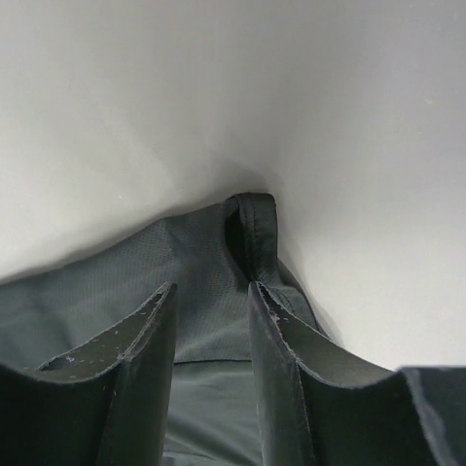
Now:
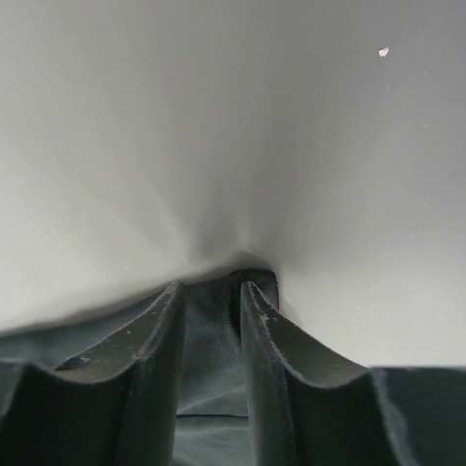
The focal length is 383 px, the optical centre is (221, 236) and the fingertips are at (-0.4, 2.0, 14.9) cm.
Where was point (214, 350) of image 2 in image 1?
[209, 279]
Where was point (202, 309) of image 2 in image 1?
[198, 240]
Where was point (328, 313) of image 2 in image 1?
[332, 249]
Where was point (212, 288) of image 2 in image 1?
[208, 216]
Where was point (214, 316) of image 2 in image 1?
[210, 247]
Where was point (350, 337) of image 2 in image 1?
[354, 278]
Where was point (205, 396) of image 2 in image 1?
[201, 334]
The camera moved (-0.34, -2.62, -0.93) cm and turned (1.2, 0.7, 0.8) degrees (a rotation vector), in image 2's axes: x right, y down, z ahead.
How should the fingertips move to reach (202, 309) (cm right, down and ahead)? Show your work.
Match in image 1: (198, 240)
Lens distortion: small
Without the rotation = (198, 240) rotated by (-1.2, -0.7, -0.8) degrees = (193, 248)
Parallax in y = 248 − 309 = -61 px
Pixels from centre = 248 − 236 = 12 px
Depth = (focal length × move down − pixels from centre × move ahead) ÷ parallax = (383 × (-2.62) − 12 × (-0.93)) ÷ (-61) = (-1003.46 − (-11.16)) ÷ (-61) = -992.3 ÷ (-61) = 16.3 cm
Right of the camera = (x − centre x) × depth ÷ focal length = (202 − 221) × 16.3 ÷ 383 = -0.8 cm
Down from the camera = (y − centre y) × depth ÷ focal length = (309 − 236) × 16.3 ÷ 383 = 3.1 cm
From the fingertips = (right, down, depth) − fingertips = (-0.8, 3.1, 16.3) − (-0.4, 2.0, 14.9) = (-0.4, 1.1, 1.4) cm
Would the fingertips close on that exact spot? maybe
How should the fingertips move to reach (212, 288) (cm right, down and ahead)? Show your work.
Match in image 1: (208, 216)
Lens distortion: small
Without the rotation = (208, 216) rotated by (-1.2, -0.7, -0.8) degrees = (203, 224)
Parallax in y = 224 − 288 = -64 px
Pixels from centre = 224 − 236 = -12 px
Depth = (focal length × move down − pixels from centre × move ahead) ÷ parallax = (383 × (-2.62) − (-12) × (-0.93)) ÷ (-64) = (-1003.46 − 11.16) ÷ (-64) = -1014.62 ÷ (-64) = 15.9 cm
Right of the camera = (x − centre x) × depth ÷ focal length = (212 − 221) × 15.9 ÷ 383 = -0.4 cm
Down from the camera = (y − centre y) × depth ÷ focal length = (288 − 236) × 15.9 ÷ 383 = 2.2 cm
From the fingertips = (right, down, depth) − fingertips = (-0.4, 2.2, 15.9) − (-0.4, 2.0, 14.9) = (0.0, 0.2, 1.0) cm
Would the fingertips close on that exact spot? yes
